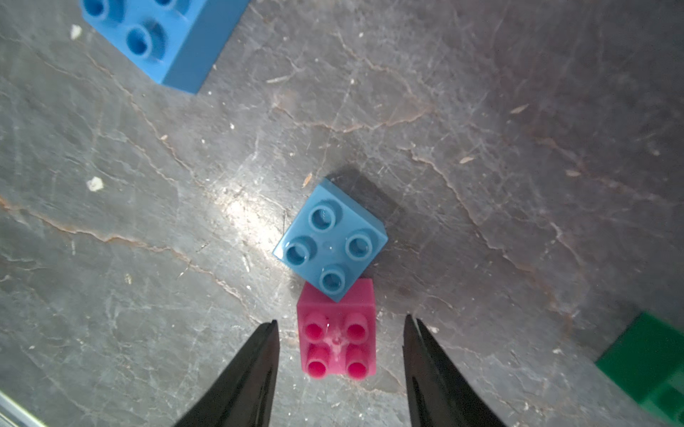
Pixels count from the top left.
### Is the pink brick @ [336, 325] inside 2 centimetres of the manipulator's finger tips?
yes

